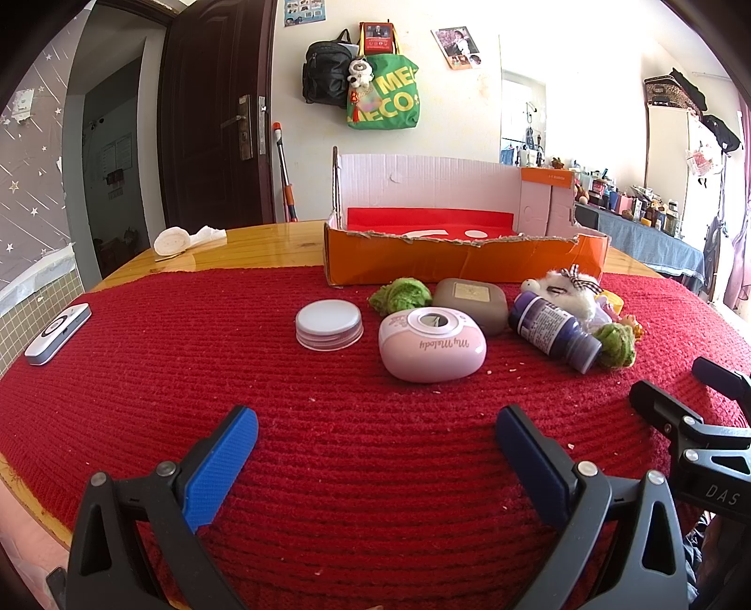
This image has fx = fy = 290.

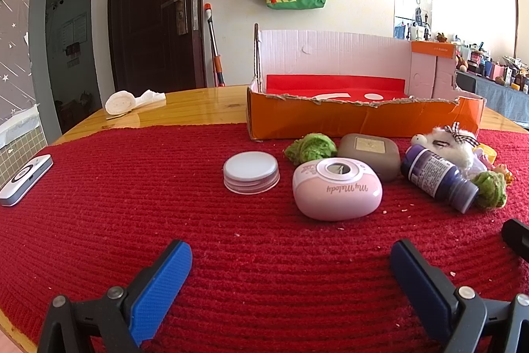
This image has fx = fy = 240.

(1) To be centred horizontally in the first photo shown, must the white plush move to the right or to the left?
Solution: left
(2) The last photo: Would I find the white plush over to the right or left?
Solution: right
